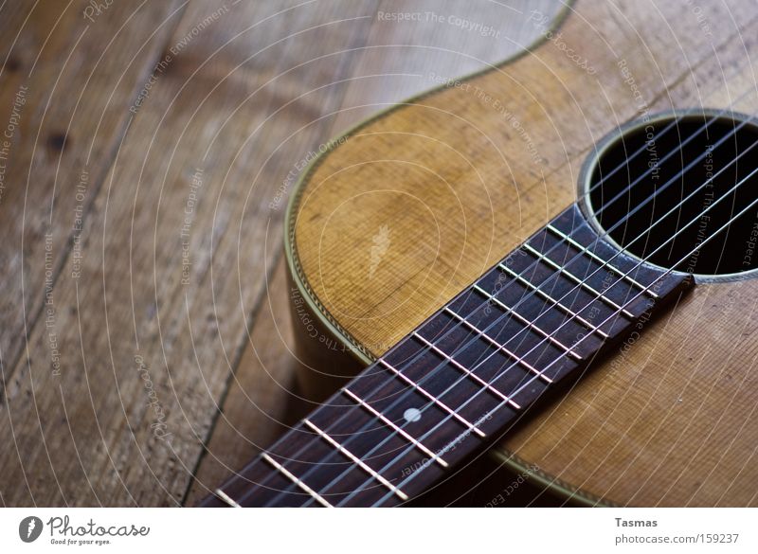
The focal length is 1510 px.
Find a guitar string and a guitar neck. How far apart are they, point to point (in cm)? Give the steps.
Guitar string: pixel (530, 295), depth ≈ 62.0 cm
Guitar neck: pixel (462, 375), depth ≈ 59.4 cm
Gap across the image ≈ 4.3 cm
Depth gap = 62.0 − 59.4 = 2.6 cm
Total distance = √(gap across the image² + depth gap²) = √(4.3² + 2.6²) = 5.0 cm
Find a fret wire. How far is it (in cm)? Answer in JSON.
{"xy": [578, 280], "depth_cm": 62.4}
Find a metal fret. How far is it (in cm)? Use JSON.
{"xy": [525, 323], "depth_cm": 61.1}
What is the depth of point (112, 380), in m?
0.696
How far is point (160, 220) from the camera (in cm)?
75.0
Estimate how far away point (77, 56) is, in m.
0.796
